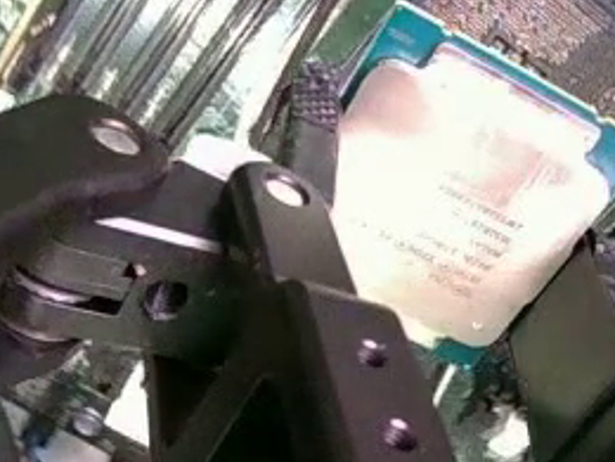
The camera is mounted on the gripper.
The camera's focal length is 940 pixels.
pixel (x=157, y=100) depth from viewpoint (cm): 19.6
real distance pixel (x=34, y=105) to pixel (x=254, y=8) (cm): 8.5
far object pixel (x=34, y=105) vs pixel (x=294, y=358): pixel (x=34, y=105)
